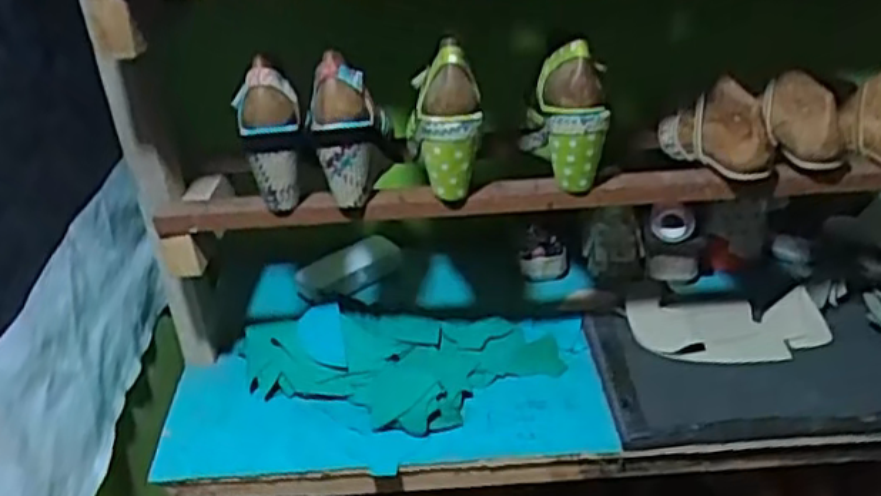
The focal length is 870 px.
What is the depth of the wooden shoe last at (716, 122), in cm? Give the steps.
Opposite edges: (658, 141), (773, 142)
Real size across the line of sight ~ 13.8 cm
Apparent size = sqrt((773 - 658)**2 + (142 - 141)**2) = 115 px
Distance from the camera = focal length * real size / apparent size = 870 * 13.8 / 115 = 104.4 cm
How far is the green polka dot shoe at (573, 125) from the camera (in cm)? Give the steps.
Opposite edges: (565, 44), (586, 191)
Real size across the line of sight ~ 16.4 cm
Apparent size = sqrt((586 - 565)**2 + (191 - 44)**2) = 148 px
Distance from the camera = focal length * real size / apparent size = 870 * 16.4 / 148 = 96.4 cm
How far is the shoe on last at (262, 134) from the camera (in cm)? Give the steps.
Opposite edges: (253, 58), (292, 210)
Real size across the line of sight ~ 15.1 cm
Apparent size = sqrt((292 - 253)**2 + (210 - 58)**2) = 157 px
Distance from the camera = focal length * real size / apparent size = 870 * 15.1 / 157 = 83.7 cm
